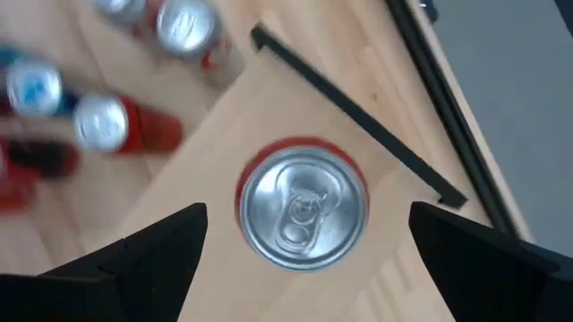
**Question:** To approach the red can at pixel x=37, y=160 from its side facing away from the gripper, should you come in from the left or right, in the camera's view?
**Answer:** Left

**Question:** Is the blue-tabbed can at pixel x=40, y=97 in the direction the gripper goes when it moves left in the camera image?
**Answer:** Yes

